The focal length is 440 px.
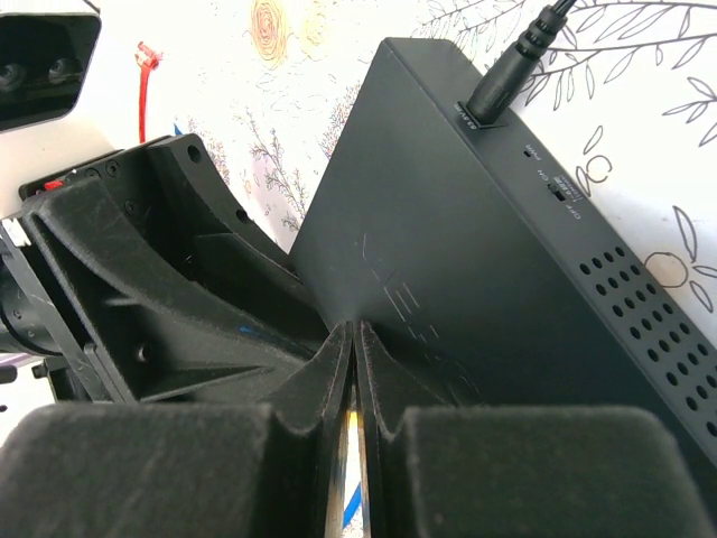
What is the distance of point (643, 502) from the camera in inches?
1.16

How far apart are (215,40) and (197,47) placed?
0.100 ft

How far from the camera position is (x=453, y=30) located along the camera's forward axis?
0.120 m

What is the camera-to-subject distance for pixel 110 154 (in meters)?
0.172

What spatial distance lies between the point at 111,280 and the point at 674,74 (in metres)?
0.148

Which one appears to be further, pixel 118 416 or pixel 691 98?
pixel 691 98

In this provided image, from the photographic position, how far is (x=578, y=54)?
0.316ft

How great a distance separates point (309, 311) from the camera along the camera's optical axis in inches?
7.32

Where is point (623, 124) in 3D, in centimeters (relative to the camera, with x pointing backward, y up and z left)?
(-9.3, 3.2, -5.7)

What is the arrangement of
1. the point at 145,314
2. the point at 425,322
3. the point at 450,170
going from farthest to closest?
the point at 145,314, the point at 425,322, the point at 450,170

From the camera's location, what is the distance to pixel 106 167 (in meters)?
0.153

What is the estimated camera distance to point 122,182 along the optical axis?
160 millimetres

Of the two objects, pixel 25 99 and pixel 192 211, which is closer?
pixel 25 99

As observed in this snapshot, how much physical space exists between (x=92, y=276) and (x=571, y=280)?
0.136 m

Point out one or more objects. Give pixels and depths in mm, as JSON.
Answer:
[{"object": "switch", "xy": [557, 193], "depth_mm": 98}, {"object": "round power lead", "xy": [510, 67], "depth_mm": 94}]

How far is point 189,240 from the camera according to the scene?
184 mm

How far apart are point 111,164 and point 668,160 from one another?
0.166m

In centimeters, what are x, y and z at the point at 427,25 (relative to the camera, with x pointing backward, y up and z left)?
(-12.7, 7.2, -2.0)
